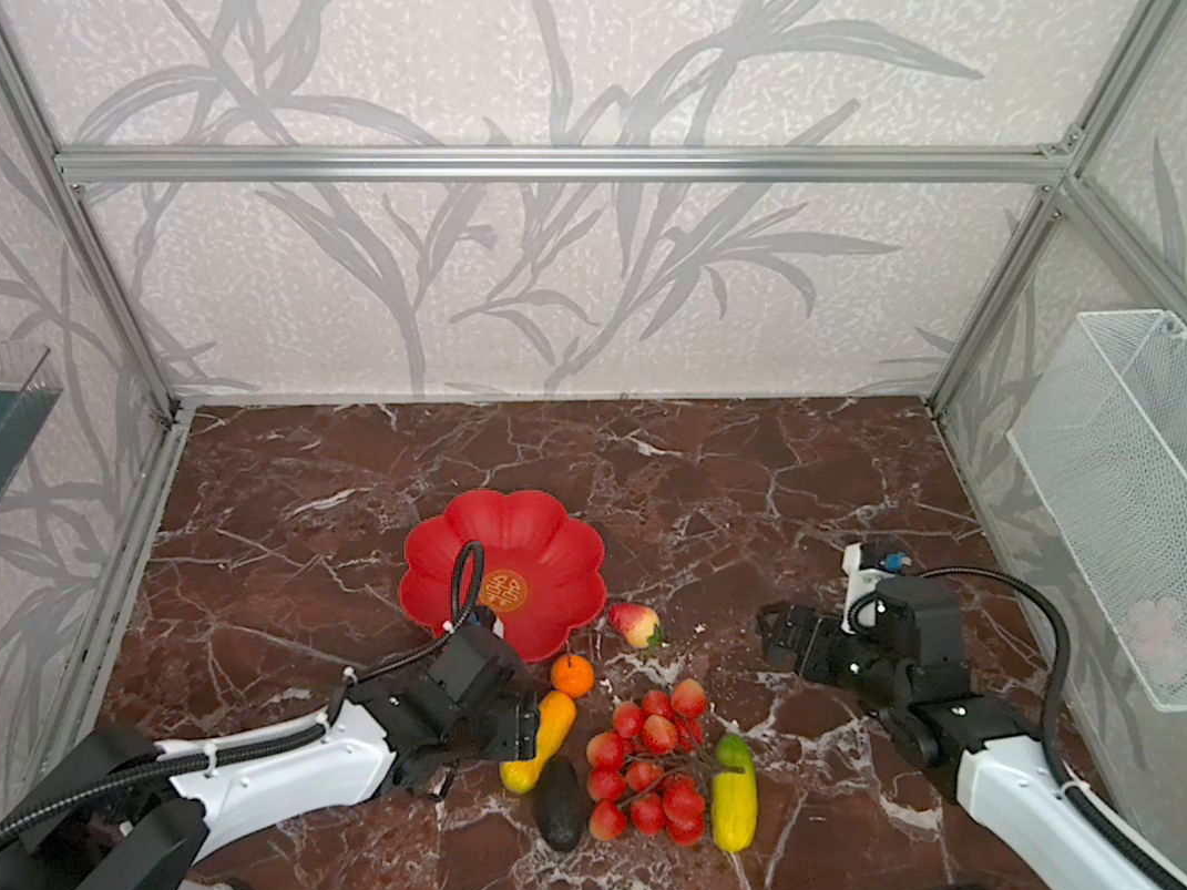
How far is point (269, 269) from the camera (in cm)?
110.1
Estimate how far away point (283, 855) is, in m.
0.83
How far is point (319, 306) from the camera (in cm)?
114.8
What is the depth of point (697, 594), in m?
1.03
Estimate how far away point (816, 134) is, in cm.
97.1
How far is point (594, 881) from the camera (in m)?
0.81
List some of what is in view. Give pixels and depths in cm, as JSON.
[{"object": "red fake peach", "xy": [641, 625], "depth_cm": 94.9}]
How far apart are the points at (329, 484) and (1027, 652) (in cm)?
91.4
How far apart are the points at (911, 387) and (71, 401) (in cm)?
120.6
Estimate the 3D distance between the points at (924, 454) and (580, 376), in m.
0.51
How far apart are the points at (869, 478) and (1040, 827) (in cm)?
68.5
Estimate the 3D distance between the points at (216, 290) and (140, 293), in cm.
10.2
